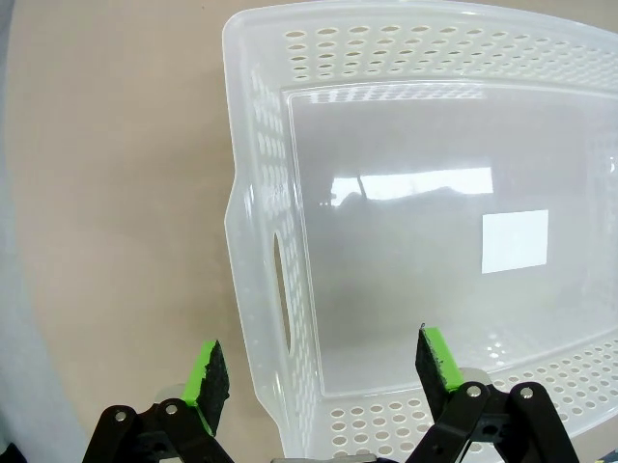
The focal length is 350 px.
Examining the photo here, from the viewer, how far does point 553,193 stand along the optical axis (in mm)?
179

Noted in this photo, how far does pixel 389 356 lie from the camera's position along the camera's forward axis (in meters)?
0.201

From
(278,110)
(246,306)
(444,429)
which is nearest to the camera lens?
(444,429)

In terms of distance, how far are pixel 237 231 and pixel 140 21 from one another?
160mm

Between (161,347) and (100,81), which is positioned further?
(161,347)

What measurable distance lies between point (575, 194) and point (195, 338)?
0.261m

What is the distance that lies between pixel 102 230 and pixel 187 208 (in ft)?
0.200

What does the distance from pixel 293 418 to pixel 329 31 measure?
15.6 centimetres

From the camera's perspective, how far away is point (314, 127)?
177 mm

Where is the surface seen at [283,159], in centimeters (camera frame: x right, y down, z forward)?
(-1.2, -3.7, 16.5)

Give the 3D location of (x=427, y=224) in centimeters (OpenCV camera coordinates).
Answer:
(6.5, -0.7, 18.5)

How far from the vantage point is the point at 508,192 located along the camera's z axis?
0.180 m

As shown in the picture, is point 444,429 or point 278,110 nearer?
point 444,429

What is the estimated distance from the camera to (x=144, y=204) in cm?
18.7

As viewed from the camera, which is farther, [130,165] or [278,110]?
[130,165]

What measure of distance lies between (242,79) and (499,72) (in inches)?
5.60

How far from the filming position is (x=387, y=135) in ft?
0.580

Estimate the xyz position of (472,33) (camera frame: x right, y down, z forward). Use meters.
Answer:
(0.065, -0.081, 0.112)

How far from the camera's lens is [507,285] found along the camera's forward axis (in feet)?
0.626

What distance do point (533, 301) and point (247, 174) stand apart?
196 millimetres

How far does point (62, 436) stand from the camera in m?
0.231

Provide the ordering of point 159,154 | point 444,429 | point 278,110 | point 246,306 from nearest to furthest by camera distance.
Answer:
point 444,429 < point 246,306 < point 278,110 < point 159,154

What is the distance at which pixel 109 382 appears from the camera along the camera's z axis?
213mm
